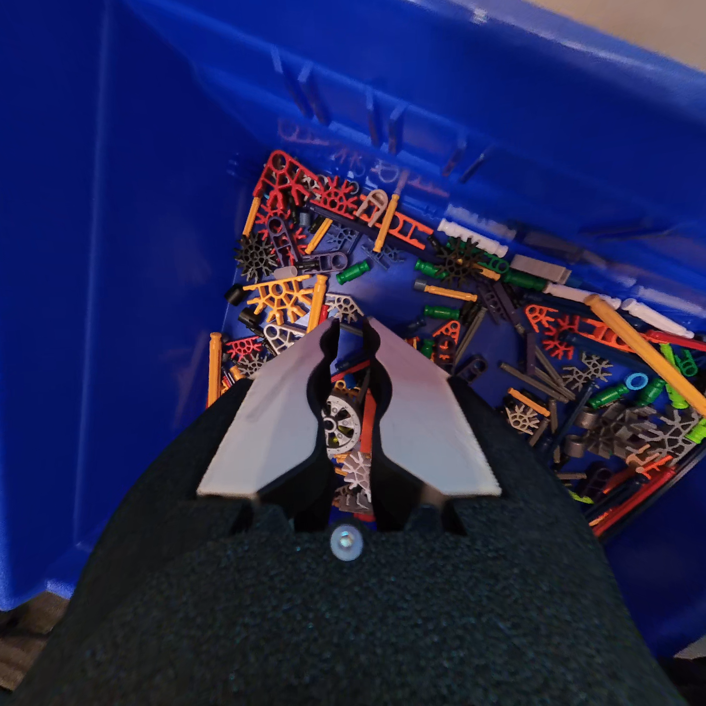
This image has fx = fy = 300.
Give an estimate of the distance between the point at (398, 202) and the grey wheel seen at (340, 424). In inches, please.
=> 4.7 in.
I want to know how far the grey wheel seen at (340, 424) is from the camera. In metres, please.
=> 0.172 m.
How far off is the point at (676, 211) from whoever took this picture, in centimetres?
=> 6.4 cm.
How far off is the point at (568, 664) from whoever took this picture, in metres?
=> 0.039 m.
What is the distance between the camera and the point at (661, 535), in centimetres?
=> 15.4 cm.
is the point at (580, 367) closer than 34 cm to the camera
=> Yes.
